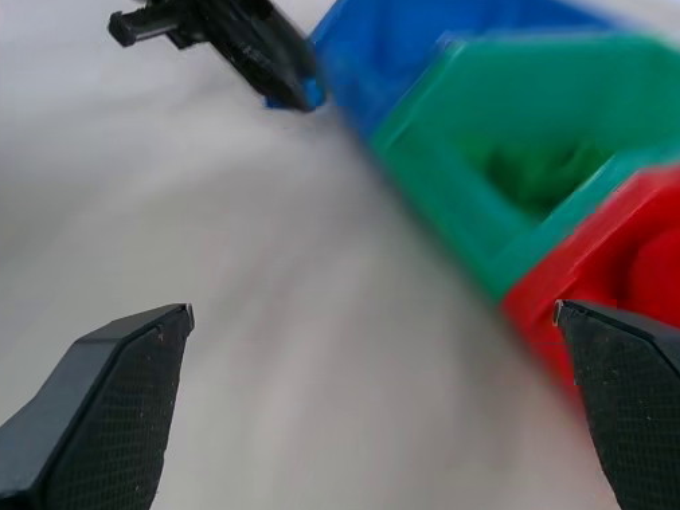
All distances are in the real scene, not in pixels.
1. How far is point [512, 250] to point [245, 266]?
About 11.5 cm.
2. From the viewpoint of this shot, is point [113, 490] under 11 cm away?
yes
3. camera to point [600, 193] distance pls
About 18.2 cm from the camera.
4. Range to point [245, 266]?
I'd estimate 24.1 cm.
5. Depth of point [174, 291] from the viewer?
22.6 cm or so.
